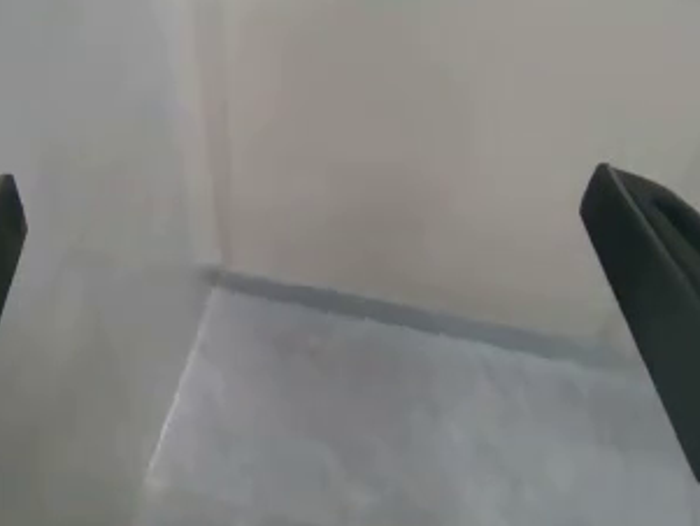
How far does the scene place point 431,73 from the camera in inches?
22.70

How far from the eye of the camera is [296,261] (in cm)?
77.2

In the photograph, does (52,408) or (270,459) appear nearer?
(52,408)

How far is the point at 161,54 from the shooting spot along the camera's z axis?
0.58m

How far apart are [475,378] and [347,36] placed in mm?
467

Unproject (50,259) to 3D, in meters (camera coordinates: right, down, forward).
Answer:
(-0.191, -0.002, 0.461)

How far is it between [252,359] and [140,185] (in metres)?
0.34

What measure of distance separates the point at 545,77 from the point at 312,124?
0.18m

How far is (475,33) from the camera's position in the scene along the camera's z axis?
0.55 meters

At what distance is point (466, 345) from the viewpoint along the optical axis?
914mm

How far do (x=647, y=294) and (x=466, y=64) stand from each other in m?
0.47

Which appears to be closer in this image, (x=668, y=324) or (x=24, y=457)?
(x=668, y=324)

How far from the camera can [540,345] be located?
899 millimetres

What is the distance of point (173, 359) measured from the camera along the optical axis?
2.609ft

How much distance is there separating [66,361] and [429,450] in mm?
447

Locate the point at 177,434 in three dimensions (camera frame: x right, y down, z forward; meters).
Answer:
(-0.191, 0.187, 0.821)

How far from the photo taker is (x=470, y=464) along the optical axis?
2.752 ft

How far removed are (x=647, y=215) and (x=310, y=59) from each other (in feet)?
1.60

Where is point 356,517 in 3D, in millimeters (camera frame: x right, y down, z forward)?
(3, 260, 796)

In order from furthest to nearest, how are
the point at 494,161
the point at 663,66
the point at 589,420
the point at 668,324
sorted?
the point at 589,420, the point at 494,161, the point at 663,66, the point at 668,324

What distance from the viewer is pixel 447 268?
74.8cm

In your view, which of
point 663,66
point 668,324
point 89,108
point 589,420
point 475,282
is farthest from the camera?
point 589,420

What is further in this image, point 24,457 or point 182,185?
point 182,185
